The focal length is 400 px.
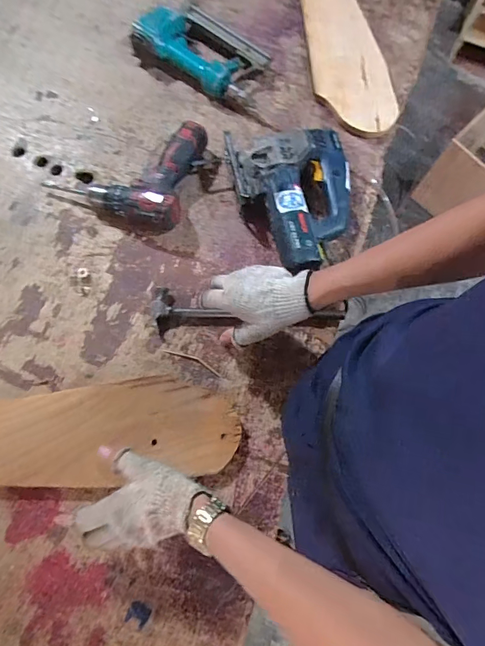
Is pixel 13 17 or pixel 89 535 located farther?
pixel 13 17

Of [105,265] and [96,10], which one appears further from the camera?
[96,10]

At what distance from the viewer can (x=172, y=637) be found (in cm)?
51.6

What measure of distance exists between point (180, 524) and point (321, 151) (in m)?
0.586

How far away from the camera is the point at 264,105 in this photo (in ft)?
2.468

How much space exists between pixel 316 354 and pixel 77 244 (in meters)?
0.435

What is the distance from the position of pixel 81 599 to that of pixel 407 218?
1535mm

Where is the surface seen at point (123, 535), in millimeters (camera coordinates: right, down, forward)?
(-136, 242, 450)

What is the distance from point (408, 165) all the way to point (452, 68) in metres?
0.567

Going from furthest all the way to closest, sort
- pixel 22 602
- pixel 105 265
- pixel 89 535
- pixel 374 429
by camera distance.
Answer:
pixel 105 265
pixel 22 602
pixel 89 535
pixel 374 429

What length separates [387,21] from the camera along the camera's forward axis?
2.704ft

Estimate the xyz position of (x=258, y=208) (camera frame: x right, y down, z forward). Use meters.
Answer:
(0.027, -0.195, 0.675)

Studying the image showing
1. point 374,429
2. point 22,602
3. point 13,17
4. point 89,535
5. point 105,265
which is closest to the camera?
point 374,429

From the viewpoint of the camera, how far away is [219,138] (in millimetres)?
734

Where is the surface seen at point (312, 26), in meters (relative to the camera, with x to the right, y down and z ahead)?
(0.140, -0.592, 0.791)

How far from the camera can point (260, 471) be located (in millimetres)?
581

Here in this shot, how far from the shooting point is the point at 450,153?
1.313 meters

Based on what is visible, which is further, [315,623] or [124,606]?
[124,606]

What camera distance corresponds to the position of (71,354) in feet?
2.007

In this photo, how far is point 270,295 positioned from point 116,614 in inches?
18.30

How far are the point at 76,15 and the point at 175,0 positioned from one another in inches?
8.01

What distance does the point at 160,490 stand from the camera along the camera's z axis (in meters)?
0.438

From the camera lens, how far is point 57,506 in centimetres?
55.2
